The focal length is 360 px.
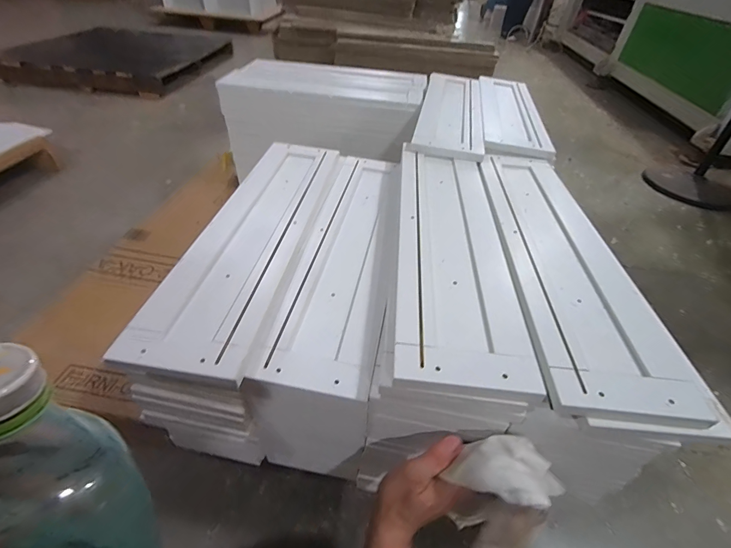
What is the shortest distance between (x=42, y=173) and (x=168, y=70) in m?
1.05

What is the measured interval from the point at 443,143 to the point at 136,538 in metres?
0.71

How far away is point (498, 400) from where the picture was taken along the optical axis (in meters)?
0.34

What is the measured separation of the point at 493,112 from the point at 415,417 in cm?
77.2

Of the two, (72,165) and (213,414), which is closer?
(213,414)

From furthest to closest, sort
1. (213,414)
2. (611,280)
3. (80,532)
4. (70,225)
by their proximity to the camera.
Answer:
(70,225) > (611,280) > (213,414) > (80,532)

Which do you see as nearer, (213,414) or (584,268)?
(213,414)

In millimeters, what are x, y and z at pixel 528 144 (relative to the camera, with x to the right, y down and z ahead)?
(333, -265, 729)

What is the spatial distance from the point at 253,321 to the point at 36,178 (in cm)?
142.0

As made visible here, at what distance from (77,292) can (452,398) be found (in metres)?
0.83

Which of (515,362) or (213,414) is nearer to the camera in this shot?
(515,362)

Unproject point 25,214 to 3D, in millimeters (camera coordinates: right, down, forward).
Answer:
(-1076, -189, 1131)

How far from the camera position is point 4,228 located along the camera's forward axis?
107.3 cm

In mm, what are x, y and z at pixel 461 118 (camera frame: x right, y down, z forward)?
(218, -353, 809)

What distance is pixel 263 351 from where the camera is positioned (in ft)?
1.31

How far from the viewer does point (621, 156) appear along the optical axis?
1.82m

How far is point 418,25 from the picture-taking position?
194.7 cm

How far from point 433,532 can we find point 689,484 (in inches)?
21.76

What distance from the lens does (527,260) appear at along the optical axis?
0.48 m

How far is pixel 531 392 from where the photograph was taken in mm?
330

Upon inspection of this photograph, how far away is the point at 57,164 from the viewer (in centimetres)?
131.3

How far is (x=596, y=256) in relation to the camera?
51.9 cm

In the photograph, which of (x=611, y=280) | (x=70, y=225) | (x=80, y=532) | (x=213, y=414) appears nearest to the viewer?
(x=80, y=532)
